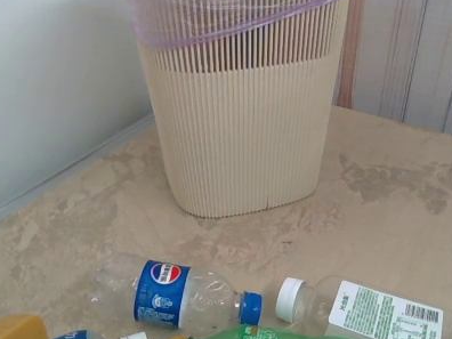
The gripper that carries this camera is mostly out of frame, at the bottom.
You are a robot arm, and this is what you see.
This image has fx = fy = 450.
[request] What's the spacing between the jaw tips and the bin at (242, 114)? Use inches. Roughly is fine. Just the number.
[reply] 15
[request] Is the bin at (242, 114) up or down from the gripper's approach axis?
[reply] down
